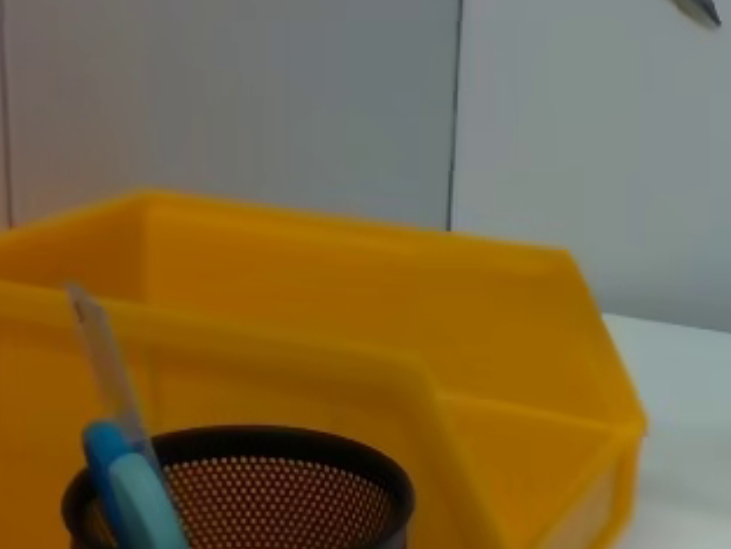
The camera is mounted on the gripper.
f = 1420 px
is the spot at [449, 475] closer than 20 cm to the camera
=> no
Depth of the spot at [538, 178] from the viewer? Use a full sentence.
=> The spot at [538, 178] sits 87.0 cm from the camera.
Does the trash can at [283, 356] fall at a range of less than 70 cm from the camera?
=> yes
Which is the far one, the spot at [388, 66] or the spot at [395, 304]? Use a full sentence.
=> Comparing how far the spot at [388, 66] and the spot at [395, 304] are from the camera, the farther is the spot at [388, 66].
What's the range from the camera to the spot at [470, 47]? Use a full sentence.
=> The depth of the spot at [470, 47] is 86.1 cm.
